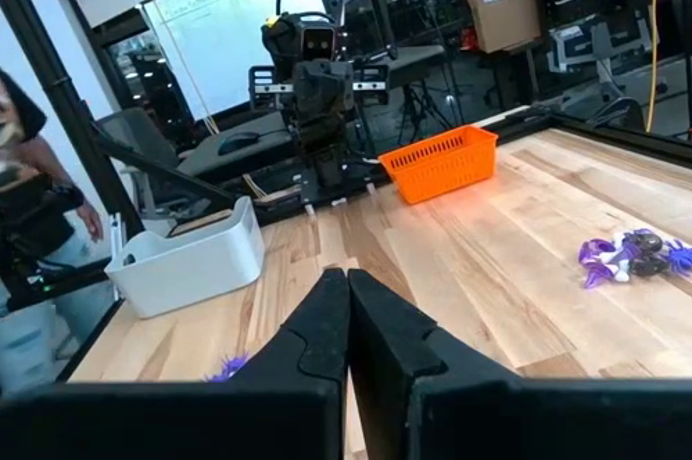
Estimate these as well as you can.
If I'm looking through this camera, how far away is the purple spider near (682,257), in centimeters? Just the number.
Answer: 34.8
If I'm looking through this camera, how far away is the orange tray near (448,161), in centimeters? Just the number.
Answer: 61.4
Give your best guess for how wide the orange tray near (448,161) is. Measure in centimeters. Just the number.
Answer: 14.7
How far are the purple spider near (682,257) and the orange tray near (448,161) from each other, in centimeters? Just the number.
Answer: 30.2
